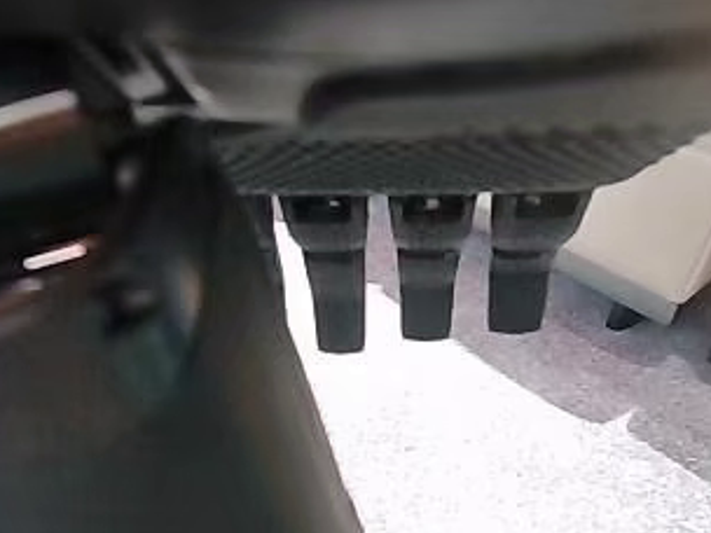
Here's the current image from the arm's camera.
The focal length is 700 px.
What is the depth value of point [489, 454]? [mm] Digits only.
582

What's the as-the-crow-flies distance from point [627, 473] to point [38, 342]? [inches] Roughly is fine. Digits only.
24

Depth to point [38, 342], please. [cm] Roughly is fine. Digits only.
5

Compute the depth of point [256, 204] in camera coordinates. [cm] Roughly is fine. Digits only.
10

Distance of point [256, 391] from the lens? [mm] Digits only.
61

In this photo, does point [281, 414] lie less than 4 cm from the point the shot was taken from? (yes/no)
no

